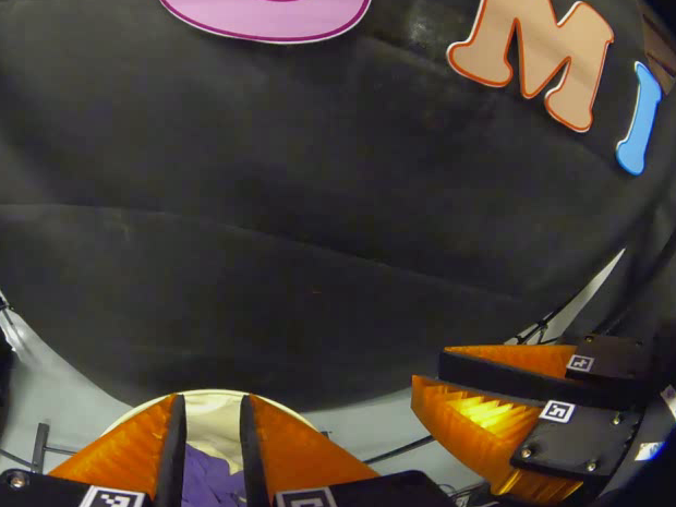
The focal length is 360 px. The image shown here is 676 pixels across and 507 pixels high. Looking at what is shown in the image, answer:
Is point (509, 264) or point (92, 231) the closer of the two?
point (92, 231)

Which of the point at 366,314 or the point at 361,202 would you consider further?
the point at 366,314

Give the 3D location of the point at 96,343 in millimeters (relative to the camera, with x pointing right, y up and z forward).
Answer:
(-425, -198, 503)

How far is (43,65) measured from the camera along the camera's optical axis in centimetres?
23.9

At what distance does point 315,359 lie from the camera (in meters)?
0.62

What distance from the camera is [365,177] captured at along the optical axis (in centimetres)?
42.6

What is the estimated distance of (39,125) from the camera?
28.1cm

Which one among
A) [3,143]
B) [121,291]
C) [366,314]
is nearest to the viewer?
[3,143]

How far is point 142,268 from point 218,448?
36.4cm

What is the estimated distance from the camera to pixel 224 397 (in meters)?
0.38

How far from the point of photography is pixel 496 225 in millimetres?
513

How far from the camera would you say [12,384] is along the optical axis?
0.53m

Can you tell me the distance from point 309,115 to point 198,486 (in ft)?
2.10

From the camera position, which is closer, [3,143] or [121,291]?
[3,143]

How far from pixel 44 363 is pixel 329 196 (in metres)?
0.84

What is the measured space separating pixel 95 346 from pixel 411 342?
1.967ft

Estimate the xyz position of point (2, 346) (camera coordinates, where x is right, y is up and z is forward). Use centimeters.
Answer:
(-76.4, -27.4, 51.1)

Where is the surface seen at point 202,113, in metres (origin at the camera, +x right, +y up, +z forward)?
(-0.141, 0.180, 0.339)

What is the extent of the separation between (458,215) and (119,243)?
1.575 ft

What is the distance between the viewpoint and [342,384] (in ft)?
2.29

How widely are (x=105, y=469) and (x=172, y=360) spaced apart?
55.3cm

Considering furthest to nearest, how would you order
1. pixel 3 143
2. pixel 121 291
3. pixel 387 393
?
pixel 387 393, pixel 121 291, pixel 3 143

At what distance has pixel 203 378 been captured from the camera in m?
0.60
